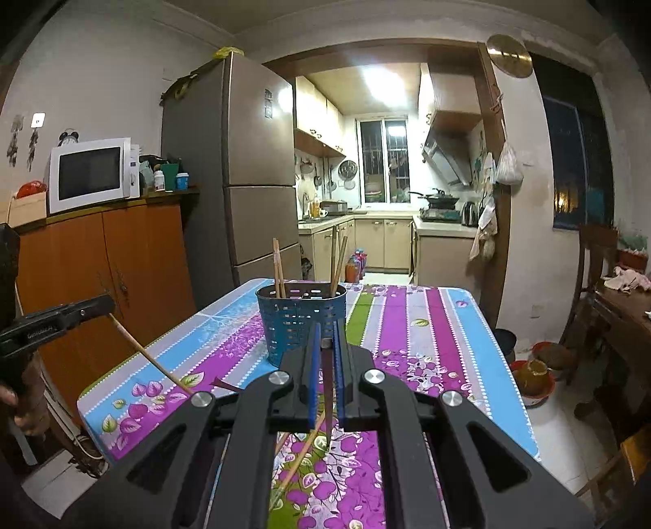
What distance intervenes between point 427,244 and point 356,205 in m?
2.155

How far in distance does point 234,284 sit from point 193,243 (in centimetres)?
32.1

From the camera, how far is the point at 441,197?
6.924ft

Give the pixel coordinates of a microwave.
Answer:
(91,172)

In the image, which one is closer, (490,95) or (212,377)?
(212,377)

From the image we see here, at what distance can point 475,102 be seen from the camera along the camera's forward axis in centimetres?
125.7

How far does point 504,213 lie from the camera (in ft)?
3.971

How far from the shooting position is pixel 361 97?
2.599 meters

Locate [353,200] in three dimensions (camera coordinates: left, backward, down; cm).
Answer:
(-40.1, -364.4, -103.6)

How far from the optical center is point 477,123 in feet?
4.848

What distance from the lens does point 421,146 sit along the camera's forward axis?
2861mm

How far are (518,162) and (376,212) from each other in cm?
235.1

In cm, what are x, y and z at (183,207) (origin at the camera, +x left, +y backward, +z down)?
(74.4, -111.6, -32.0)

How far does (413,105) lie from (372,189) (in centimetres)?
145.1

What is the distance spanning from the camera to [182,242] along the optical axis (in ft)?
3.381

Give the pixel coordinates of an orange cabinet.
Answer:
(105, 268)

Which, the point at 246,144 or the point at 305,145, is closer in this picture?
the point at 246,144

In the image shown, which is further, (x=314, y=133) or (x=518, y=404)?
(x=314, y=133)

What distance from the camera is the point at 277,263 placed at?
45.7 cm

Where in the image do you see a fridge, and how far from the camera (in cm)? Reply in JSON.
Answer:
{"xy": [244, 179], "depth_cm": 103.9}
